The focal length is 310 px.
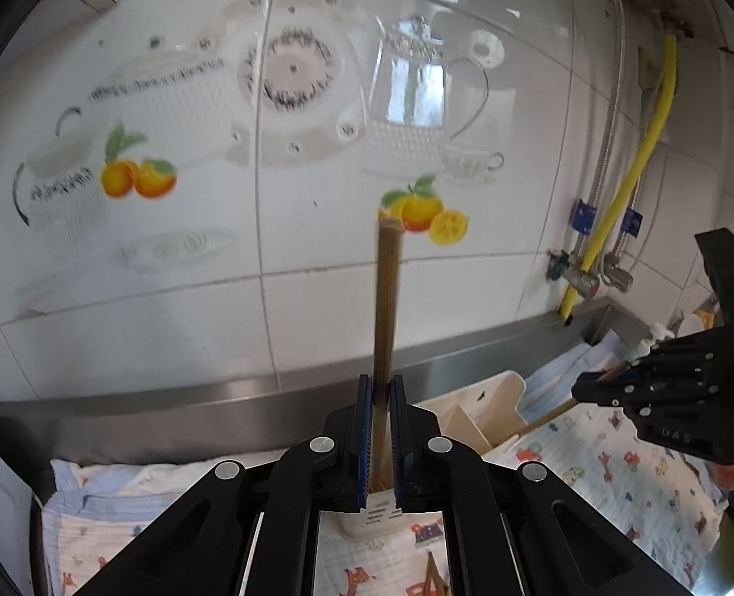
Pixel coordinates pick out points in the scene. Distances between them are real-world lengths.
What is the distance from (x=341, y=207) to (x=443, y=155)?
102 mm

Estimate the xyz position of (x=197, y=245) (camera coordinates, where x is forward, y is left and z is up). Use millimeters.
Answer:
(208, 130, 41)

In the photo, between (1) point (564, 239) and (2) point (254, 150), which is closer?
(2) point (254, 150)

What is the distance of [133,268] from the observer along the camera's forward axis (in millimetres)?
192

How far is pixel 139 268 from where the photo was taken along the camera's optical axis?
194 mm

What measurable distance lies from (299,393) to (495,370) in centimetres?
27.7

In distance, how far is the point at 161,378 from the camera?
0.249m

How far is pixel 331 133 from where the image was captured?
20.4 centimetres

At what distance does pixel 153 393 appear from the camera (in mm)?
247

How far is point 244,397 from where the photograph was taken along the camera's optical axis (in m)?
0.265

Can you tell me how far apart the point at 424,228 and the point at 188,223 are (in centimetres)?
20.3

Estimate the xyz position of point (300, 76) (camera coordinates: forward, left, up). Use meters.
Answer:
(0.172, 0.049, 0.156)

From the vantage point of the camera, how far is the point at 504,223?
310 millimetres

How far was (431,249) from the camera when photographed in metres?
0.292

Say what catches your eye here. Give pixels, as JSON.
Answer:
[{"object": "single chopstick", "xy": [548, 417]}]

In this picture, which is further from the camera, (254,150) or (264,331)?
(264,331)

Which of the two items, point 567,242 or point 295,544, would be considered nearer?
point 295,544
